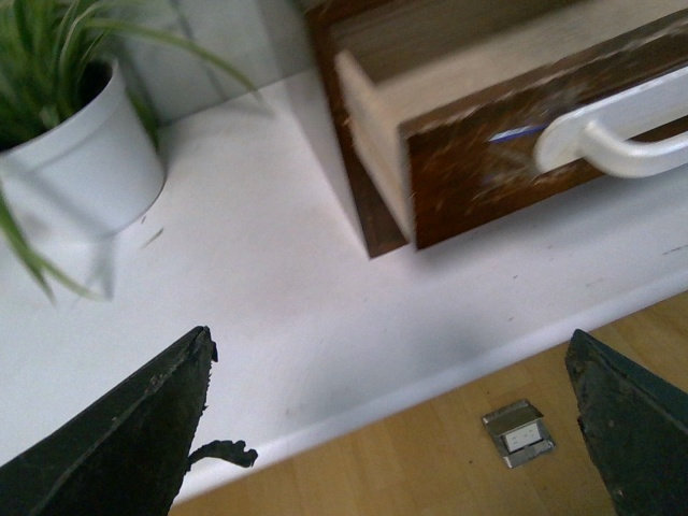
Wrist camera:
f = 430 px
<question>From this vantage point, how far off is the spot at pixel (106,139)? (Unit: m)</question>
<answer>That's 0.411 m.</answer>
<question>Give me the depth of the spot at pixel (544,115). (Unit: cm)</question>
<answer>Maybe 17.6 cm.</answer>
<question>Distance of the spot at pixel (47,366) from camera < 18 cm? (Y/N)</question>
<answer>N</answer>
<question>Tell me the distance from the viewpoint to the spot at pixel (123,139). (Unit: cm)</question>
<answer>Depth: 43.0 cm.</answer>
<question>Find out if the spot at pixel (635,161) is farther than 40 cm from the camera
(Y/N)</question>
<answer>N</answer>
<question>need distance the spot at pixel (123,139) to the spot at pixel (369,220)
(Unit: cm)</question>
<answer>approx 27.6 cm</answer>
